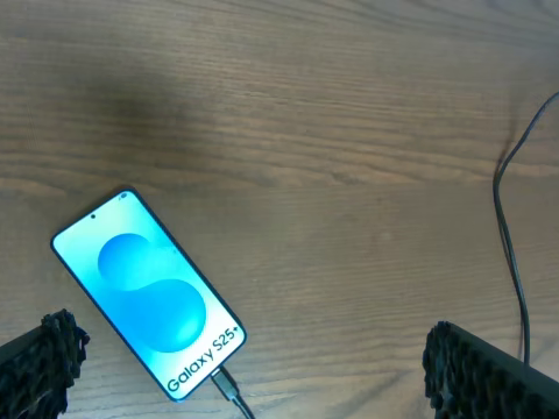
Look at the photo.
distance pixel (243, 211) and pixel (189, 61)
(A) 155 mm (B) 74 mm
A
From where the camera sits, does pixel (480, 133) lie nearer than pixel (105, 225)?
(A) No (B) Yes
A
What depth would a depth sensor at the camera report for pixel (243, 211)?
(A) 121 mm (B) 72 mm (C) 337 mm (D) 202 mm
C
Okay, pixel (189, 61) versus pixel (508, 40): which one's closer to the camera?
(A) pixel (189, 61) (B) pixel (508, 40)
A
How far off is pixel (318, 61) from whoever took this picture?
(A) 840 mm (B) 410 mm
B
Please estimate how far pixel (105, 225) lies from pixel (508, 40).
(A) 1282 mm (B) 851 mm (C) 565 mm (D) 375 mm
C
In three-dimensional space, how far apart are pixel (335, 210) and pixel (480, 133)?
(A) 228 mm (B) 347 mm
A
